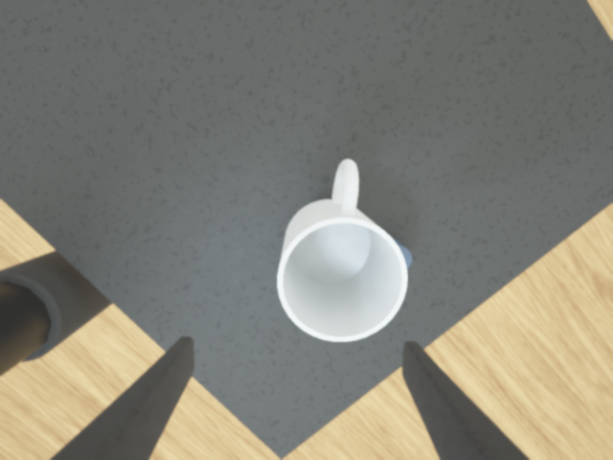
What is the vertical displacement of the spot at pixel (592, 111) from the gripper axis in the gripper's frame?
Up 11.7 cm.
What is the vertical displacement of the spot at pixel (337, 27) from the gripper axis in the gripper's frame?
Up 18.4 cm.
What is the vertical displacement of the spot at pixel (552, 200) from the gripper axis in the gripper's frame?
Up 3.7 cm.
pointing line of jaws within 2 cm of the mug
No.
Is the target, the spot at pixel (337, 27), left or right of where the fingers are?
Right.
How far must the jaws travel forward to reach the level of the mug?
About 20.5 cm.
